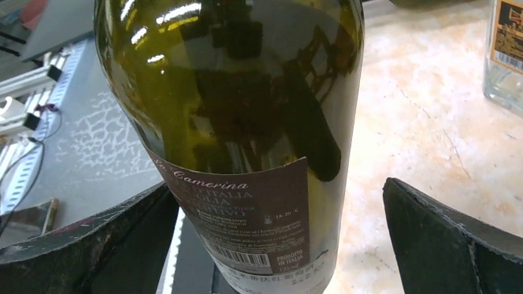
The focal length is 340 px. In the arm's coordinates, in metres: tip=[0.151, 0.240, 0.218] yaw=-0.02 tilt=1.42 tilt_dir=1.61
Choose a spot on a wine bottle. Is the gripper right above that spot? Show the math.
Wine bottle: at (228, 24)
Going straight down, the gripper lands at: (281, 186)
Error right in the picture ~ 0.025 m (as if seen from straight overhead; perspective puts the point's pixel left of the landing spot)
Error up in the picture ~ -0.004 m
Picture right, in the arm's axes = (cos(yaw), sin(yaw)) = (cos(-0.02), sin(-0.02)) = (1.000, -0.020)
Picture up, in the arm's axes = (-sin(yaw), cos(yaw)) = (0.020, 1.000)
Move = error right * picture right + error up * picture up = 0.025 * (1.000, -0.020) + (-0.004) * (0.020, 1.000) = (0.025, -0.005) m
New position = tip + move = (0.151, 0.240) + (0.025, -0.005) = (0.176, 0.235) m
Length of the move = sqrt(0.025**2 + (-0.005)**2) = 0.025 m
Lined up (within 0.02 m)? 0.025 >= 0.02, so no
